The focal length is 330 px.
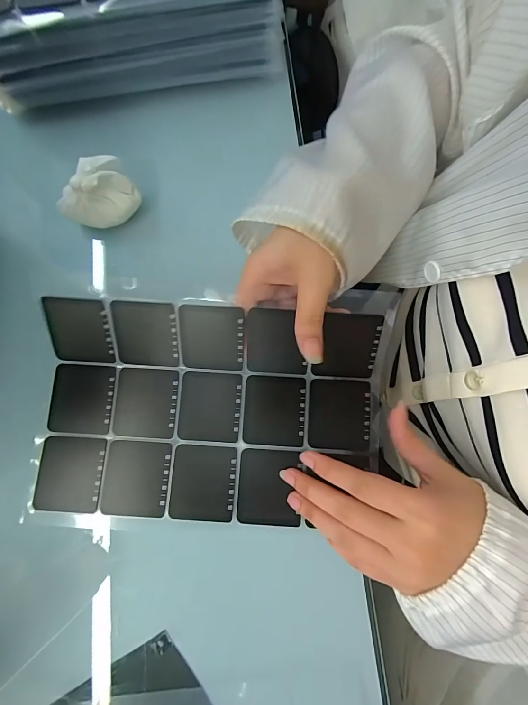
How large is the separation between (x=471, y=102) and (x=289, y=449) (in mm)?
283

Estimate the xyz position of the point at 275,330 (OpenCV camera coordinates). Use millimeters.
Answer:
(10, -18, 272)

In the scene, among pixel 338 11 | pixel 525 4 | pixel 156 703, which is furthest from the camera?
pixel 338 11

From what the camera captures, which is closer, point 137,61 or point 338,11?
point 137,61

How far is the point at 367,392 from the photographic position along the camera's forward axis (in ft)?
0.879

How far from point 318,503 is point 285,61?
403mm

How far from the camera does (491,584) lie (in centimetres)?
18.5

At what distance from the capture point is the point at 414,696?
52.6 centimetres

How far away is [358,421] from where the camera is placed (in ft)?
0.871

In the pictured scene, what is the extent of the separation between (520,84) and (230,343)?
250mm

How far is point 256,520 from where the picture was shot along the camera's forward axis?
0.251 metres

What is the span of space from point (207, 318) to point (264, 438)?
0.349ft

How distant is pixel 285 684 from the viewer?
23.5 cm

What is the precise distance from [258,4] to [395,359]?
352 mm

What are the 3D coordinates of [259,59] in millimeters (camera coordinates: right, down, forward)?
(-5, -284, 316)

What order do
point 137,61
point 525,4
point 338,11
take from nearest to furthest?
point 525,4, point 137,61, point 338,11

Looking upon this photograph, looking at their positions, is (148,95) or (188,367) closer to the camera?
(188,367)

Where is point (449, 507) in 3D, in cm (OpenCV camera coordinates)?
(11.3, 9.5, 19.9)

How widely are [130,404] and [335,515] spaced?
0.593 feet

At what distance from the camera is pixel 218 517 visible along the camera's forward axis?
25.2 cm

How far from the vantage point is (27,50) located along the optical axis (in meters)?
0.283

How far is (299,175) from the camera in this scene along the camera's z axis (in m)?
0.226

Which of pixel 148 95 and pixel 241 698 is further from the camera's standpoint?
pixel 148 95
